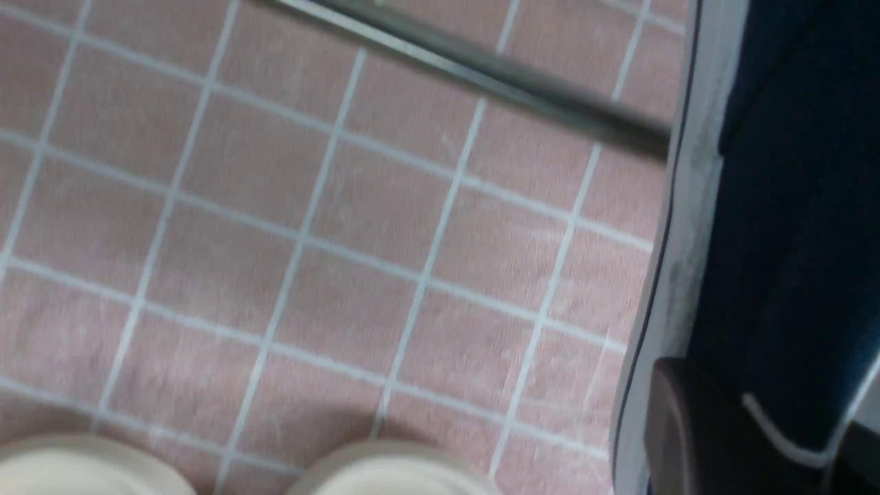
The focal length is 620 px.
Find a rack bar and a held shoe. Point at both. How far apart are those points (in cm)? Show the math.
Rack bar: at (481, 75), depth ≈ 24.0 cm
Held shoe: at (385, 475), depth ≈ 22.1 cm
Gap in the image plane ≈ 15.1 cm
Depth gap = 24.0 − 22.1 = 1.9 cm
Straight-line distance = √(gap in the image plane² + depth gap²) = √(15.1² + 1.9²) = 15.2 cm
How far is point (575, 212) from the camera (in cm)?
24.6
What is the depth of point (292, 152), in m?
0.235
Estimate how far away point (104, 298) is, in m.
0.230
